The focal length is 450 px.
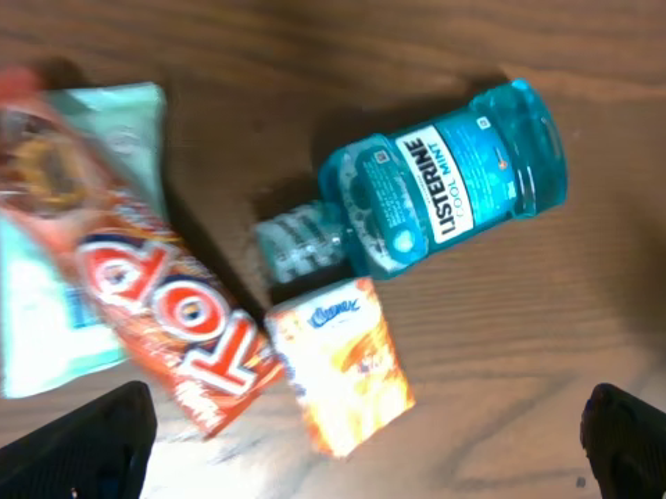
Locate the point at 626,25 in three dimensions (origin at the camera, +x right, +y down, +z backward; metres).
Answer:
(0.206, -0.157, -0.299)

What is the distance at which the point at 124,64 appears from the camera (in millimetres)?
226

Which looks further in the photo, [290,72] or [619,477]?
[290,72]

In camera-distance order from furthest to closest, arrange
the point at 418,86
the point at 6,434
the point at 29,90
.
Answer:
the point at 418,86, the point at 6,434, the point at 29,90

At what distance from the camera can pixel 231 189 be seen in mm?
235

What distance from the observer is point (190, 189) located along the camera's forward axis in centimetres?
23.1

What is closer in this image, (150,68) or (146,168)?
(146,168)

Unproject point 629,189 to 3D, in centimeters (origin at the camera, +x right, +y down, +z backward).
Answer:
(20.5, -4.2, -29.5)

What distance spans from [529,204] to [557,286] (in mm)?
72

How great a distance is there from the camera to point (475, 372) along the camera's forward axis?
0.27 meters

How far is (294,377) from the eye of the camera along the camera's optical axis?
21.3cm

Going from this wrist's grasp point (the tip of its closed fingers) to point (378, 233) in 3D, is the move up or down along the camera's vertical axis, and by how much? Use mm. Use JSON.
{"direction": "up", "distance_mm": 41}

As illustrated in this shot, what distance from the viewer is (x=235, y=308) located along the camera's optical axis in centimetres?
20.6

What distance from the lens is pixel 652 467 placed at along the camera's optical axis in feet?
0.23

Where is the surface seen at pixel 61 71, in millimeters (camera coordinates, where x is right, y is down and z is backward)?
(-127, -84, -219)

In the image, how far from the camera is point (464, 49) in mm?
269

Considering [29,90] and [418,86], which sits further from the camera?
[418,86]

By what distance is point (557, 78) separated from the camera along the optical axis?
0.28 meters

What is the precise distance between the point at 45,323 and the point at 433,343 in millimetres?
190

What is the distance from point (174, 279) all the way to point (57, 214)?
0.05 m

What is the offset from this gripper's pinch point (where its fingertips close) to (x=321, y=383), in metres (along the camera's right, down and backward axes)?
(-0.011, 0.029, -0.117)

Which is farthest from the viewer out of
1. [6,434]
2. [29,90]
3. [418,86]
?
[418,86]

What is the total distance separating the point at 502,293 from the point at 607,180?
0.11 m

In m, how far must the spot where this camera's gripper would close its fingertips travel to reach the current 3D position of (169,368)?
0.12

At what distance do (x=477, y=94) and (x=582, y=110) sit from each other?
92mm

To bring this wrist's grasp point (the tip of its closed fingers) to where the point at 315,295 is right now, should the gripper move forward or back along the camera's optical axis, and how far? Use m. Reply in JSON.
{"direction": "forward", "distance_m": 0.120}
